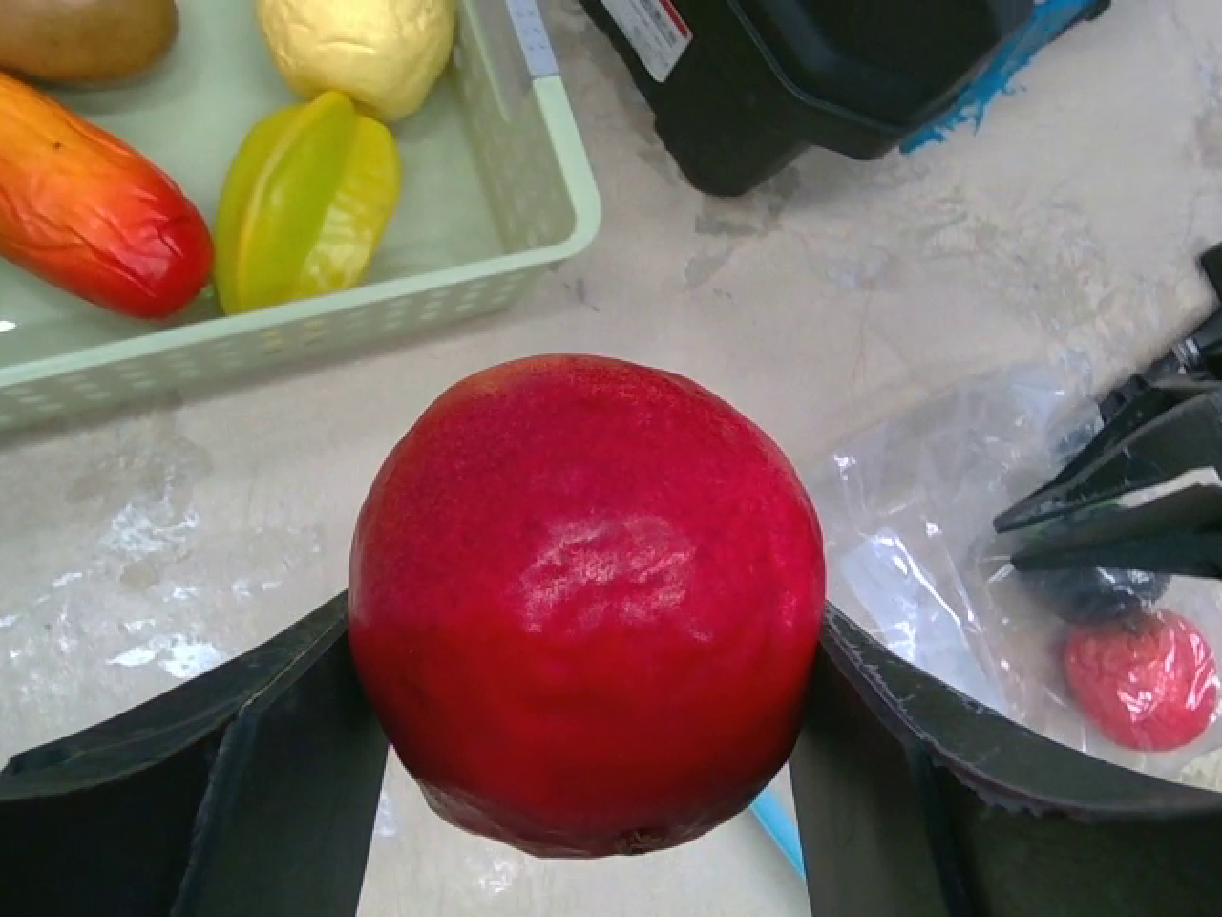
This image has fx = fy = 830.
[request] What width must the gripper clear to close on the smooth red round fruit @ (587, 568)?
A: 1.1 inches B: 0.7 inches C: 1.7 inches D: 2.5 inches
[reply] D
